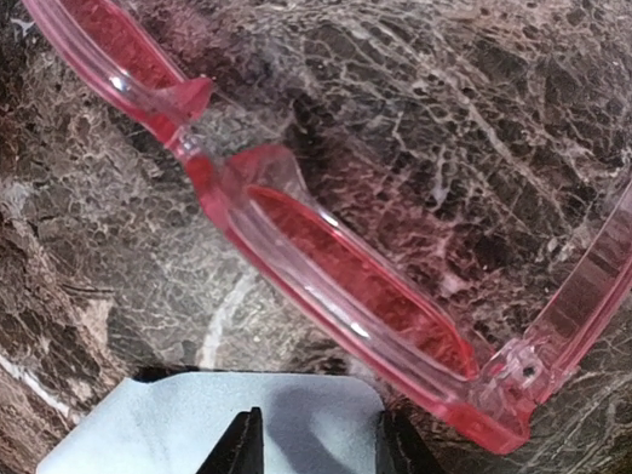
How far away from the viewer does the spot at pixel (593,314) sit, in inches?

3.3 inches

For this image, is the camera closer to the spot at pixel (40,473) or not, when compared with the spot at pixel (245,146)? (yes/no)

No

Measure how far the spot at pixel (99,116) and the spot at pixel (593,314) are from each other. Report lengths in inches.

5.6 inches

How far does the spot at pixel (354,216) lie from the point of view of this shot, in inches?

3.7 inches

What depth would a depth sensor at the camera report for the spot at pixel (566,432), in inches?

3.5 inches

From this vantage point, how far off is the spot at pixel (132,46), in inches?

4.0 inches

Could you tell me how far apart the spot at pixel (132,46) and the spot at pixel (245,146) really are, in inches?

1.8 inches

